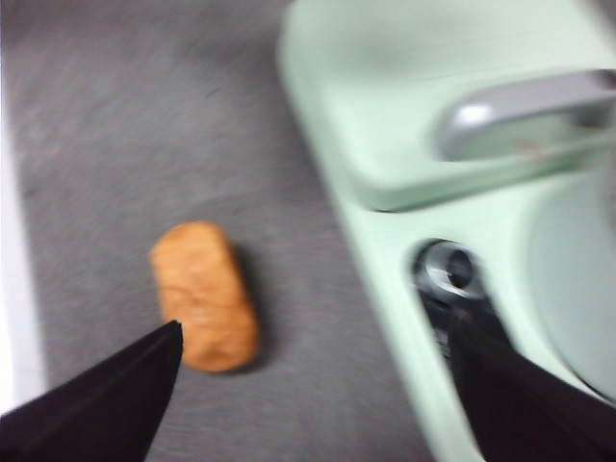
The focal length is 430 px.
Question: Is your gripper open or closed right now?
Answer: The gripper is open, with its two dark fingers spread apart.

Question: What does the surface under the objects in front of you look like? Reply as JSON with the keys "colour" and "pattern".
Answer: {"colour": "dark grey", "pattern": "mottled"}

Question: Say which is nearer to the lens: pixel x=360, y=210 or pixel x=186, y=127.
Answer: pixel x=360, y=210

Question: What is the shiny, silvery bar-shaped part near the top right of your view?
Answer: A metal handle

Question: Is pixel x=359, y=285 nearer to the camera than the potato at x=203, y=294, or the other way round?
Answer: the potato at x=203, y=294

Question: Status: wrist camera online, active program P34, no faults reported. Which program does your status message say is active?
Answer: Program P34

